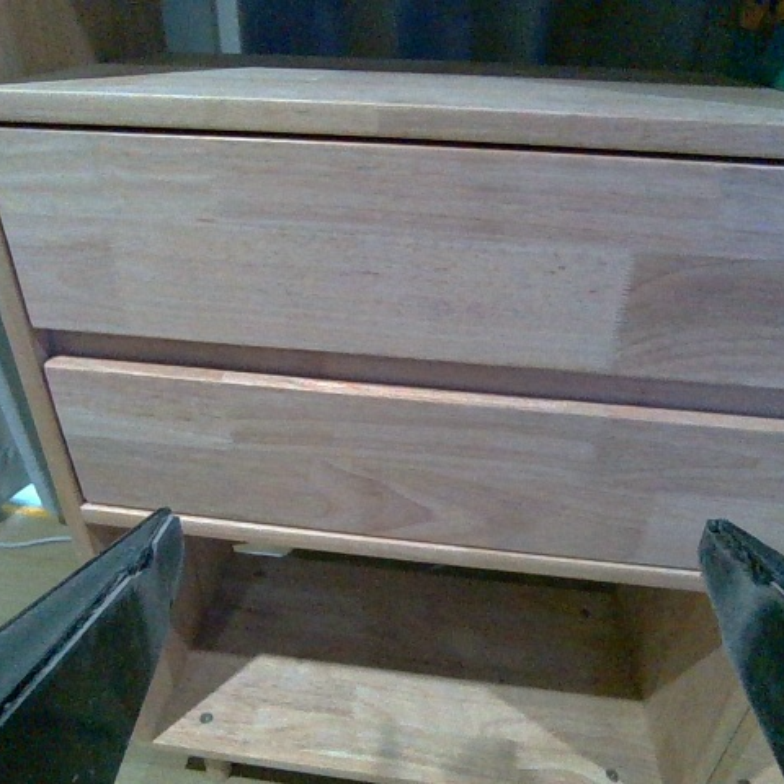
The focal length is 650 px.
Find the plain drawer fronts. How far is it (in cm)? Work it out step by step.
Pixel: (432, 260)
Endpoints: (437, 361), (448, 149)
Apparent span = √((448 - 437)² + (361 - 149)²) = 212 px
Actual span ≈ 12.5 cm
Depth = focal length · actual span / apparent span = 650 · 12.5 / 212 = 38.3 cm
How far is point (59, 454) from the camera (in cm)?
48.9
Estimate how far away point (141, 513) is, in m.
0.510
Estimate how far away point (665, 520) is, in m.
0.448
